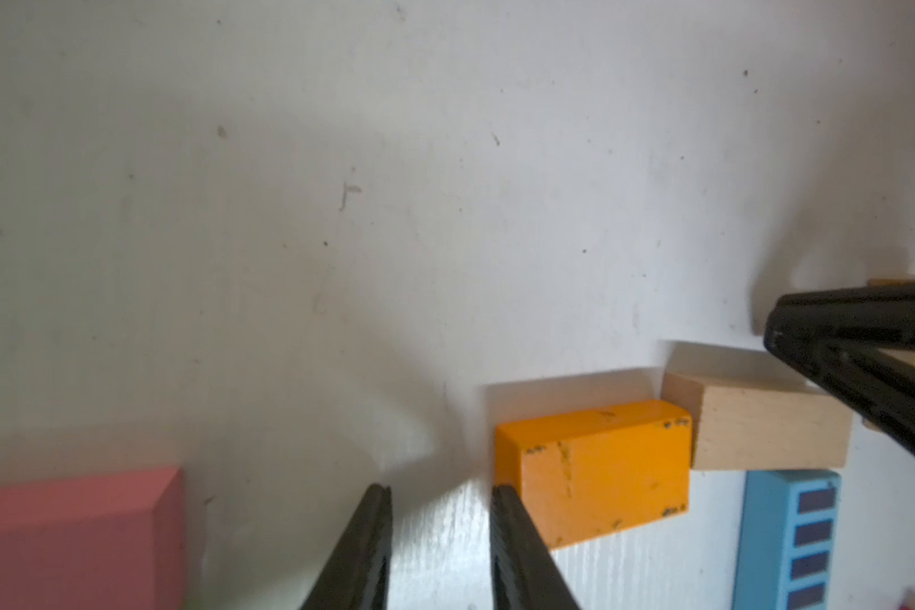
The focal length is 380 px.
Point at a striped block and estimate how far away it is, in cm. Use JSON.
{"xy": [784, 545], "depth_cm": 13.0}
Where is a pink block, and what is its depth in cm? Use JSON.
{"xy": [29, 545], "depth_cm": 6.5}
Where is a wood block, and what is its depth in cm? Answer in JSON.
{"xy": [755, 427], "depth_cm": 12.2}
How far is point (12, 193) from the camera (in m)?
0.072
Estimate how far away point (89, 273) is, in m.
0.076
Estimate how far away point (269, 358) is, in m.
0.088
